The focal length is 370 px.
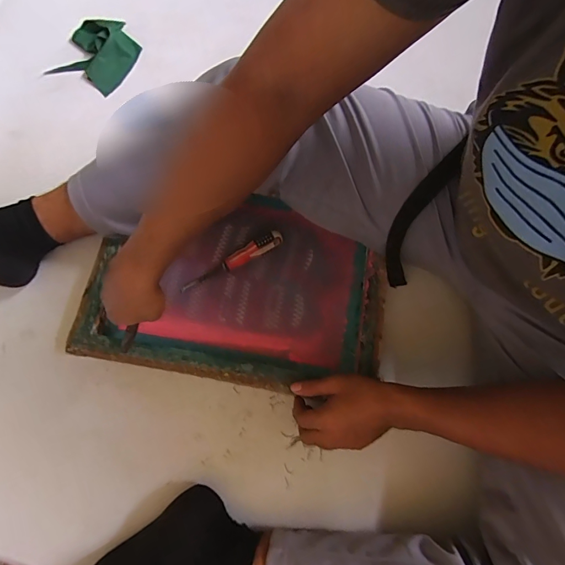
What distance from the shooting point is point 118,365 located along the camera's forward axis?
55.8cm

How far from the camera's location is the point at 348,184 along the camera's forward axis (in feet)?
1.612

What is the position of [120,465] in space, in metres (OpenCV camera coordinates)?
(-0.225, 0.254, 0.516)

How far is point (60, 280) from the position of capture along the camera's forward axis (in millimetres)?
598

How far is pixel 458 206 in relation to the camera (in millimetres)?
427

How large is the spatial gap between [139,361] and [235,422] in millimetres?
165

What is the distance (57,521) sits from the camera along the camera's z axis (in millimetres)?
488

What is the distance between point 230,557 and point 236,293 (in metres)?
0.353

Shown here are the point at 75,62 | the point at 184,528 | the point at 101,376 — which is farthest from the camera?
the point at 75,62

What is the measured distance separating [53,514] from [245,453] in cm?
26.0

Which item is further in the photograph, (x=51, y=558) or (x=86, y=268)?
(x=86, y=268)

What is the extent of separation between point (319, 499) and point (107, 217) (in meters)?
0.493

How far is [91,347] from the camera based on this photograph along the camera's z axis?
0.538 meters

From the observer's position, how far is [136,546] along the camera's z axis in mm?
466

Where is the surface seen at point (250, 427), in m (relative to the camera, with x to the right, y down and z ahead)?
(-0.046, 0.209, 0.537)

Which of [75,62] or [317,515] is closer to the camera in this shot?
[317,515]

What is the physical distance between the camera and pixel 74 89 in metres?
0.722

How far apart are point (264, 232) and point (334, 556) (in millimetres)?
461

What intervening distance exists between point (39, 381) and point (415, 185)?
606mm

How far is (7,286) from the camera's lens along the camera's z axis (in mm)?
586

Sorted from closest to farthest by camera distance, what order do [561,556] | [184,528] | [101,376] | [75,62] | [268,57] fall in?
[268,57] < [561,556] < [184,528] < [101,376] < [75,62]

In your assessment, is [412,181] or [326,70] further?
[412,181]

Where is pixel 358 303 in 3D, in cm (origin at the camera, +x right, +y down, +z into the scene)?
(12.2, 3.4, 59.4)
